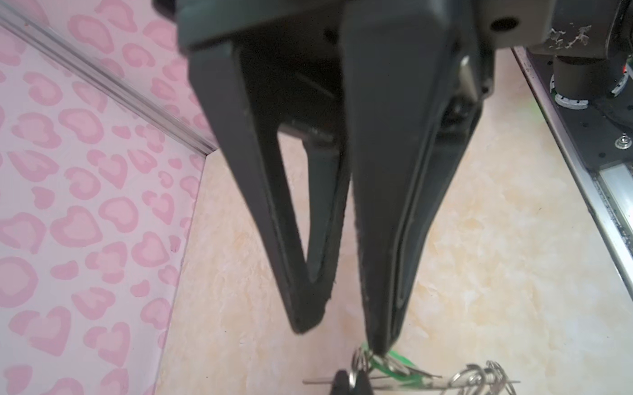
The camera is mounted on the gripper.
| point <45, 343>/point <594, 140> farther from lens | Point <45, 343>. |
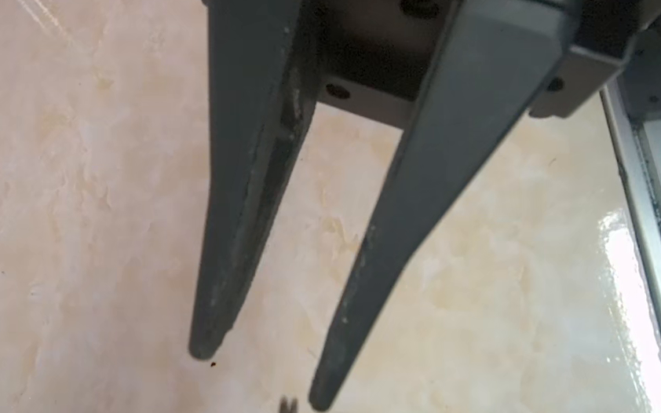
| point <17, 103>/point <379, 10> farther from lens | Point <17, 103>. |
